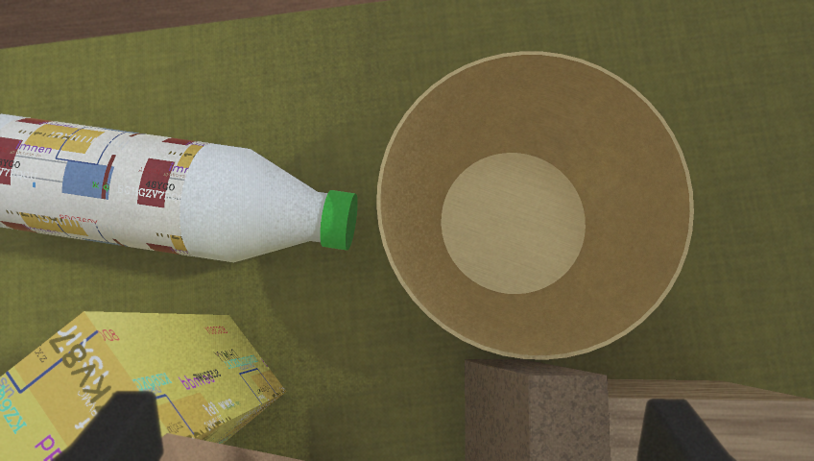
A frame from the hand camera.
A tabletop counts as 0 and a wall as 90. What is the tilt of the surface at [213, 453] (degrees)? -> 90
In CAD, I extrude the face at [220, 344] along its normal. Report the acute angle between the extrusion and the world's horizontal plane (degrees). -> 0
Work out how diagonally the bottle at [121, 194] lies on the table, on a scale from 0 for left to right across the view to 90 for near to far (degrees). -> 9
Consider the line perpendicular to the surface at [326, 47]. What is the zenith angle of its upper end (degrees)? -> 0
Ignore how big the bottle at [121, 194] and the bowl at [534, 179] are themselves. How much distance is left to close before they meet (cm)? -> 1.9
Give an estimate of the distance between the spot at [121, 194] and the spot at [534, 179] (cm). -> 21.6
